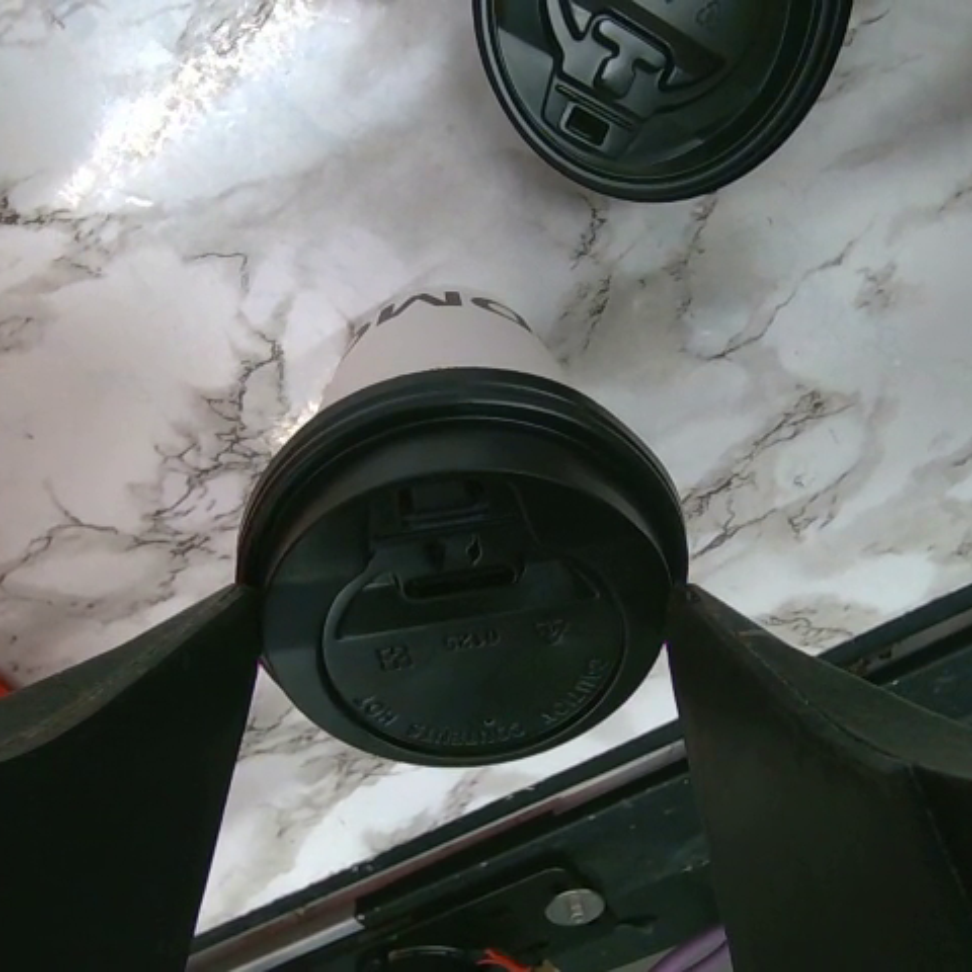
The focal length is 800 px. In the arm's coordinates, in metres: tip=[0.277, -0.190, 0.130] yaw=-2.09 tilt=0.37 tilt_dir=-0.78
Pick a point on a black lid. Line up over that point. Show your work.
Black lid: pixel (649, 100)
Going straight down, the gripper lands at: (461, 595)
Offset right in the image ~ 0.058 m
Offset up in the image ~ 0.077 m
Image right, in the arm's axes = (cos(yaw), sin(yaw)) = (cos(-2.09), sin(-2.09)) = (-0.496, -0.868)
Image up, in the arm's axes = (-sin(yaw), cos(yaw)) = (0.868, -0.496)
Move = offset right * image right + offset up * image up = 0.058 * (-0.496, -0.868) + 0.077 * (0.868, -0.496) = (0.038, -0.089) m
Goal = tip + move = (0.277, -0.190) + (0.038, -0.089) = (0.315, -0.279) m
Length of the move = sqrt(0.038**2 + (-0.089)**2) = 0.097 m
Lined up before the move (within 0.02 m)? 0.097 >= 0.02, so no
